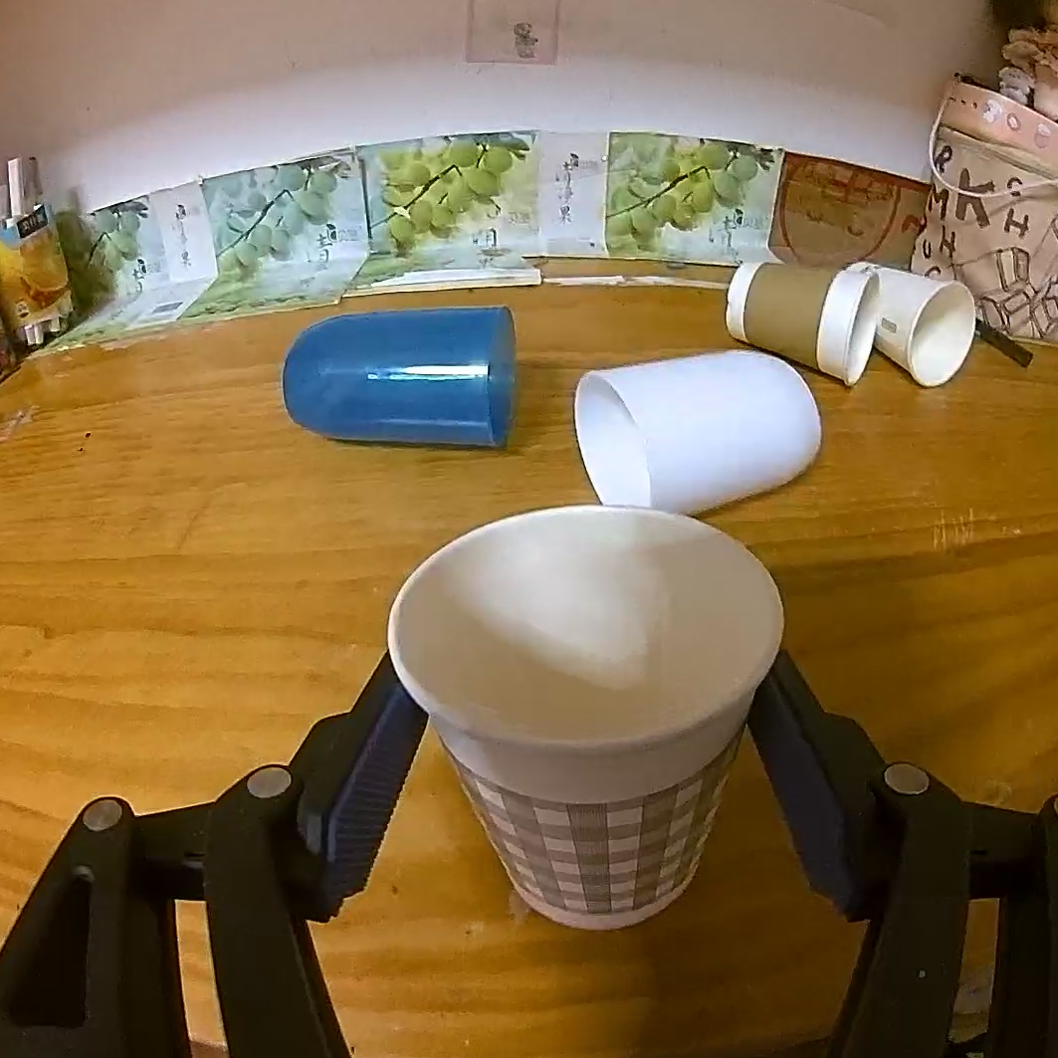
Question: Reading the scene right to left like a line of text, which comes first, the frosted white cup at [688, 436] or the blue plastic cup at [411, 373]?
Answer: the frosted white cup

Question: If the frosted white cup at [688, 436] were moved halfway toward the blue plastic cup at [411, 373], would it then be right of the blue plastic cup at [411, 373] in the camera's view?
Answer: yes

